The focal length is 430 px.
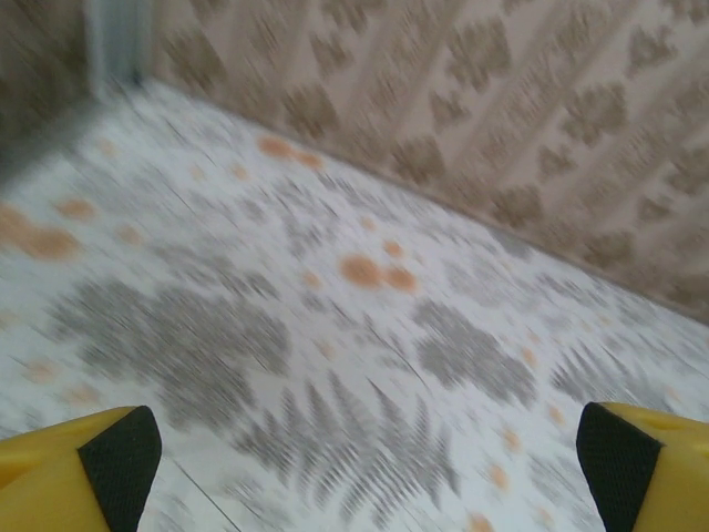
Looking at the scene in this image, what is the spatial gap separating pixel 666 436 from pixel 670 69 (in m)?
0.48

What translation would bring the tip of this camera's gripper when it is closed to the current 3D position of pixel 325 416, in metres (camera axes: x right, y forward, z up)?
(-0.025, 0.204, -0.069)

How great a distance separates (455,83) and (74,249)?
1.276 feet

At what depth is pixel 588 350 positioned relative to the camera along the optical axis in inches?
17.76

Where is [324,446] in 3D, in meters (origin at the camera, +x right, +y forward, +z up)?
(-0.023, 0.283, -0.118)

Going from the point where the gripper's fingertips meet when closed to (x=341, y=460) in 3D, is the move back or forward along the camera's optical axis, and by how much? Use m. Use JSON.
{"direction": "forward", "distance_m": 0.188}

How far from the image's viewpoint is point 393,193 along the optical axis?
19.87 inches

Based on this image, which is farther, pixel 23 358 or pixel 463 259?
pixel 463 259

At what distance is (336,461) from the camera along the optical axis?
0.28 m

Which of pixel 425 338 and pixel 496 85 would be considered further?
pixel 496 85

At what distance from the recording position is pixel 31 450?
7.1 centimetres

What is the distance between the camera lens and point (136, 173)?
0.38 meters

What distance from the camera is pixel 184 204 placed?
0.38 m

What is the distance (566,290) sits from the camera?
50.9 centimetres

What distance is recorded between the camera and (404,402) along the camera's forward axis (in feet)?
1.08

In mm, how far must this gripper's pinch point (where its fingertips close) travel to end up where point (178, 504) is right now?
196

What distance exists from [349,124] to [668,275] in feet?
1.53

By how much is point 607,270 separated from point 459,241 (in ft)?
0.80

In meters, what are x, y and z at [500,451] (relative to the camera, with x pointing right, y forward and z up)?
(0.109, 0.331, -0.143)

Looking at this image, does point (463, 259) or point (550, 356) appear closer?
point (550, 356)

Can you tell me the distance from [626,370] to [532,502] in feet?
0.72

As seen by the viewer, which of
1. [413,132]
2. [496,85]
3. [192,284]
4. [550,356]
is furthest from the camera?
[413,132]

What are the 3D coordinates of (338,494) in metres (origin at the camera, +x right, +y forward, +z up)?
(-0.012, 0.267, -0.142)

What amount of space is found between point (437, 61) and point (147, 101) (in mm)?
305

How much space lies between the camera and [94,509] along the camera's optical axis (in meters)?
0.07

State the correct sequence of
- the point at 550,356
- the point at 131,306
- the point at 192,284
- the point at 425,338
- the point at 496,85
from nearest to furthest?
the point at 131,306
the point at 192,284
the point at 425,338
the point at 550,356
the point at 496,85

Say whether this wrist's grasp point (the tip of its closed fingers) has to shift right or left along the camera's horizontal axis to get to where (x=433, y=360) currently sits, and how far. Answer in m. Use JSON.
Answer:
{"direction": "right", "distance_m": 0.062}
